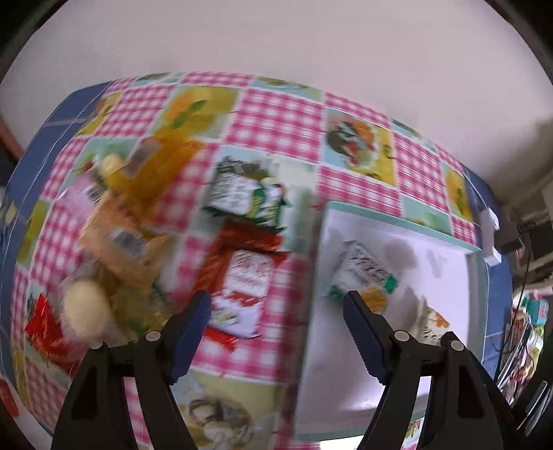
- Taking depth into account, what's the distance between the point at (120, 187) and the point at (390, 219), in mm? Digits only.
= 284
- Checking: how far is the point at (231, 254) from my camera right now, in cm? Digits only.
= 16.2
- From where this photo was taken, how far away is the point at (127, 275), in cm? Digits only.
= 15.0
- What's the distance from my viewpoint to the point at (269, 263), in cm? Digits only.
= 16.5
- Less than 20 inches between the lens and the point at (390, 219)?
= yes
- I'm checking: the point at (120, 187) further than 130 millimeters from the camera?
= yes
